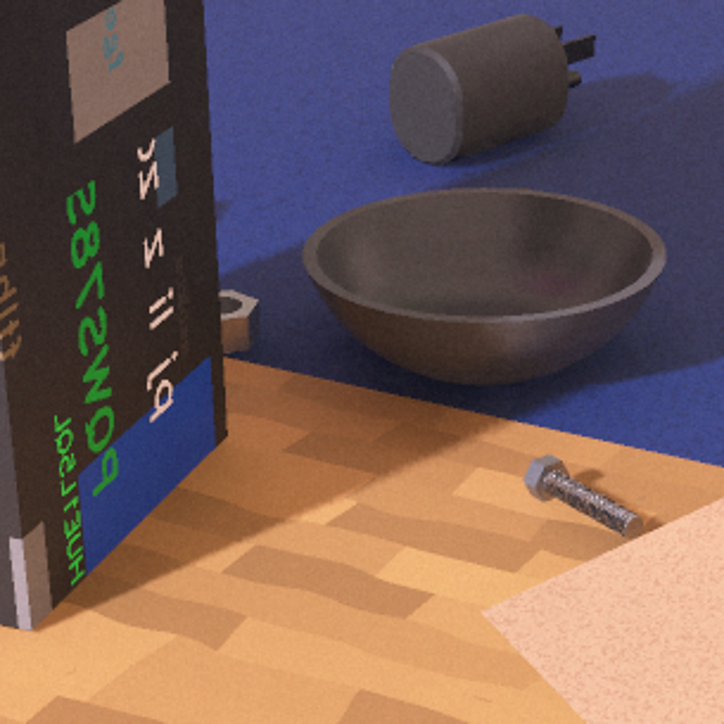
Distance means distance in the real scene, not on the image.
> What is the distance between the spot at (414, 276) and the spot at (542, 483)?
4 inches
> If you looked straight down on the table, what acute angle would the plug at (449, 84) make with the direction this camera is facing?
47 deg
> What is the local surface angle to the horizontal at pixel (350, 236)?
66 deg
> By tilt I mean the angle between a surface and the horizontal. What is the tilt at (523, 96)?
89 deg
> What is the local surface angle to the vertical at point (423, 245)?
34 deg
